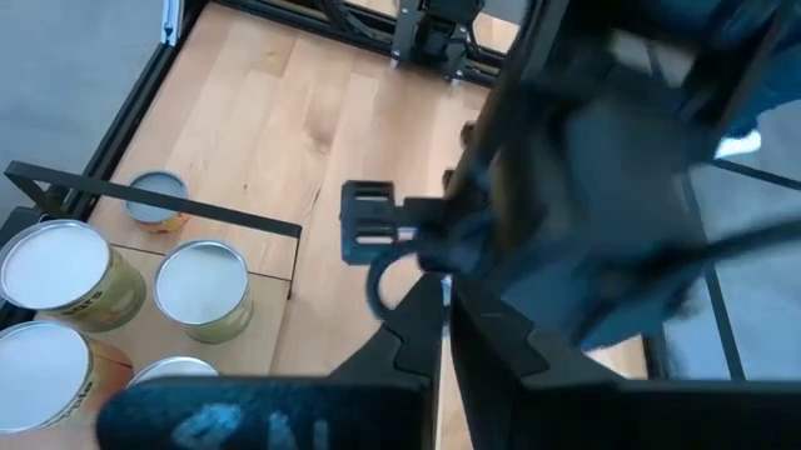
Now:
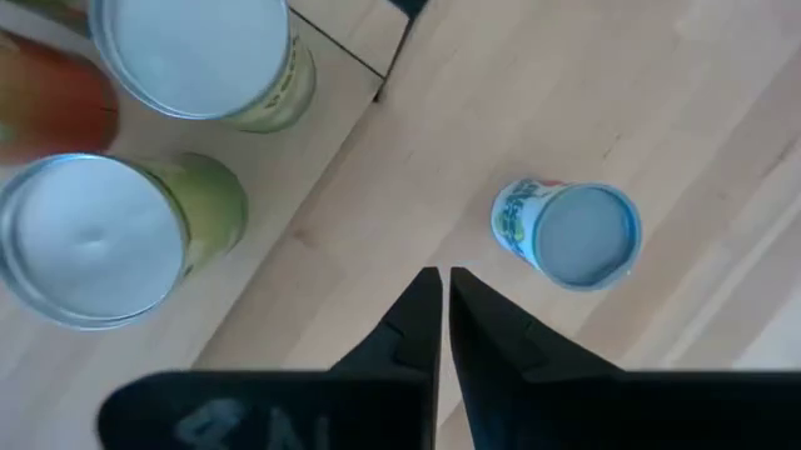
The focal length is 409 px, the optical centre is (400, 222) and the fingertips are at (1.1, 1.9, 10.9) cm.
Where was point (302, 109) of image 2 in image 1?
[251, 313]
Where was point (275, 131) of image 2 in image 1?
[238, 335]
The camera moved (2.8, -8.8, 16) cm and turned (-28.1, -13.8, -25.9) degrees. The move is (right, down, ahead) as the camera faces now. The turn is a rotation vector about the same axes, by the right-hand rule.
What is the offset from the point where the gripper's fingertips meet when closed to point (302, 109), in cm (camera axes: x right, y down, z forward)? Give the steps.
In image 1: (251, 313)
Lens distortion: small
Corrected for the turn = (251, 313) rotated by (28.1, 13.8, 25.9) degrees = (371, 62)
Shift in x = 371 - 302 = 69 px
Pixels from centre = 371 - 400 = -29 px
Depth = (focal length * move right - pixels from centre * move ahead) / shift = (409 * 2.8 - (-29) * 16) / 69 = (1145.2 - (-464)) / 69 = 1609.2 / 69 = 23.3 cm
Right of the camera = (x - centre x) * depth / focal length = (302 - 400) * 23.3 / 409 = -5.6 cm
Down from the camera = (y - centre y) * depth / focal length = (109 - 222) * 23.3 / 409 = -6.4 cm
From the fingertips = (right, down, depth) - fingertips = (-5.6, -6.4, 23.3) - (1.1, 1.9, 10.9) = (-6.7, -8.3, 12.4) cm
Between the fingers? no
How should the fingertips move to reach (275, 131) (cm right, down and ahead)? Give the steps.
In image 1: (238, 335)
Lens distortion: small
Corrected for the turn = (238, 335) rotated by (28.1, 13.8, 25.9) degrees = (354, 78)
Shift in x = 354 - 275 = 79 px
Pixels from centre = 354 - 400 = -46 px
Depth = (focal length * move right - pixels from centre * move ahead) / shift = (409 * 2.8 - (-46) * 16) / 79 = (1145.2 - (-736)) / 79 = 1881.2 / 79 = 23.8 cm
Right of the camera = (x - centre x) * depth / focal length = (275 - 400) * 23.8 / 409 = -7.3 cm
Down from the camera = (y - centre y) * depth / focal length = (131 - 222) * 23.8 / 409 = -5.3 cm
From the fingertips = (right, down, depth) - fingertips = (-7.3, -5.3, 23.8) - (1.1, 1.9, 10.9) = (-8.4, -7.2, 12.9) cm
Between the fingers? no
